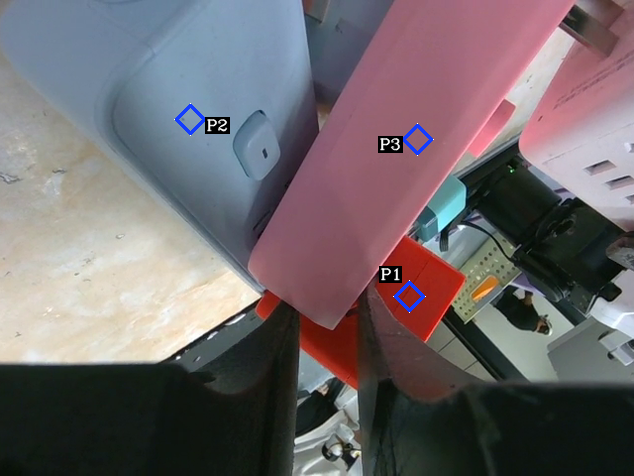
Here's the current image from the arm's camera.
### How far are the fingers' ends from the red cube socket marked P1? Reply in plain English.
Distance from the fingertips to the red cube socket marked P1: 3.0 centimetres.

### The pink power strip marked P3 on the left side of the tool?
no

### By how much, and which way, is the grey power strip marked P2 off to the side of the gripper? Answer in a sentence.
Measured left/right from the fingertips, the grey power strip marked P2 sits 2.5 centimetres to the left.

